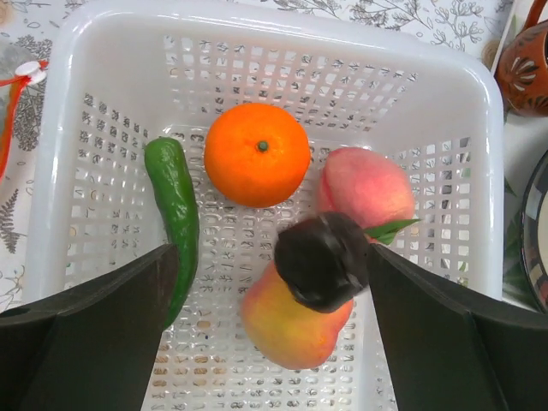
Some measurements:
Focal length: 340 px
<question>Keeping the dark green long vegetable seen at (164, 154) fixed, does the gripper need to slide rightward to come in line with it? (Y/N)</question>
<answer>N</answer>
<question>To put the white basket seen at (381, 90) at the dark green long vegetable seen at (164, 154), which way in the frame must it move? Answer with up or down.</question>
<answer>down</answer>
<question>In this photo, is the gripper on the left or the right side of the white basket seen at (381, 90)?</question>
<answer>left</answer>
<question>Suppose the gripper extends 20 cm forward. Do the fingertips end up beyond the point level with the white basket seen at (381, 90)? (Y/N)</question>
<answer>Y</answer>
